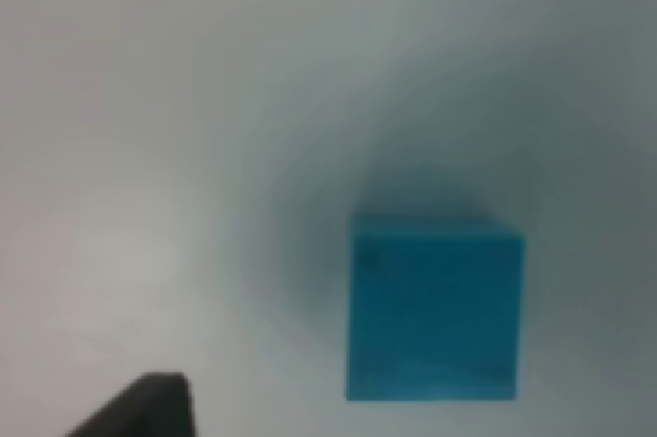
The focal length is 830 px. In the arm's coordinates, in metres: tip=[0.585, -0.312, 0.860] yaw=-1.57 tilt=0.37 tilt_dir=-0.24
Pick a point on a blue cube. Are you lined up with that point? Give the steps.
Blue cube: pixel (436, 281)
Where the gripper would land: (425, 322)
Error right in the image ≈ 0.002 m
Error up in the image ≈ 0.010 m
Image right, in the arm's axes = (cos(yaw), sin(yaw)) = (cos(-1.57), sin(-1.57)) = (0.001, -1.000)
Image up, in the arm's axes = (-sin(yaw), cos(yaw)) = (1.000, 0.001)
Move = error right × image right + error up × image up = 0.002 × (0.001, -1.000) + 0.010 × (1.000, 0.001) = (0.010, -0.002) m
New position = tip + move = (0.585, -0.312) + (0.010, -0.002) = (0.595, -0.314) m
Length of the move = √(0.010² + (-0.002)²) = 0.010 m
Lined up (within 0.02 m)? 0.010 < 0.02, so yes
